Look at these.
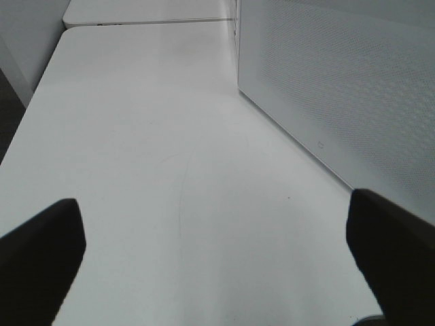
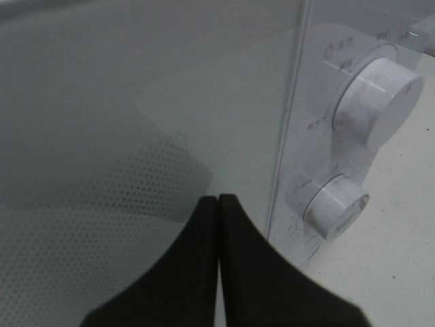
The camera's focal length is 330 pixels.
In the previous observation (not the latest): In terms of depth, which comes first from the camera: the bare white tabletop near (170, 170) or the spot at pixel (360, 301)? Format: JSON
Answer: {"estimate": "spot at pixel (360, 301)"}
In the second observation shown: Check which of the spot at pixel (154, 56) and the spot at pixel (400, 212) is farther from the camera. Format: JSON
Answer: {"estimate": "spot at pixel (400, 212)"}
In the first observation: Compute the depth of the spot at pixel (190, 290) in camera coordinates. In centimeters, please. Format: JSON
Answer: {"estimate_cm": 34.7}
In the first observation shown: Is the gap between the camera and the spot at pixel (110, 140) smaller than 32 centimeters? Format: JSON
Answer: {"estimate": false}
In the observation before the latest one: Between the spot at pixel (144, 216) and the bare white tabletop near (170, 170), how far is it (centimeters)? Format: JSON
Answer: {"estimate_cm": 7.4}
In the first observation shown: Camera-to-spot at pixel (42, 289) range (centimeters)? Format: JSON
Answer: {"estimate_cm": 9.6}
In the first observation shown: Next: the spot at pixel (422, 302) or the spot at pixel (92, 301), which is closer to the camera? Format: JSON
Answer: {"estimate": "spot at pixel (422, 302)"}
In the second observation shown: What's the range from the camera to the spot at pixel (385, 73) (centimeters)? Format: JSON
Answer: {"estimate_cm": 13.5}
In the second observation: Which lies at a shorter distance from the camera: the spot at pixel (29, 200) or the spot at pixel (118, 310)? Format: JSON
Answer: {"estimate": "spot at pixel (118, 310)"}
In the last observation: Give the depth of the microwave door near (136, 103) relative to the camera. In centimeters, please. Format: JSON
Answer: {"estimate_cm": 8.4}
